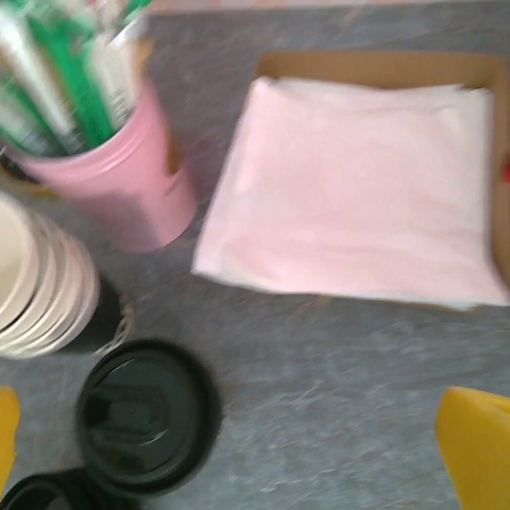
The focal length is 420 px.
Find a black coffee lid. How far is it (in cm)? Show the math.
Location: (149, 408)
Edge pixels: (80, 396), (213, 441)
Size in pixels = √((213 − 80)² + (441 − 396)²) = 140 px
True size ≈ 8.2 cm
Depth = focal length × true size ÷ size in pixels = 420 × 8.2 ÷ 140 = 24.6 cm
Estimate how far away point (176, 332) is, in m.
0.372
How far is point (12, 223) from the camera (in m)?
0.231
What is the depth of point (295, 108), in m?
0.380
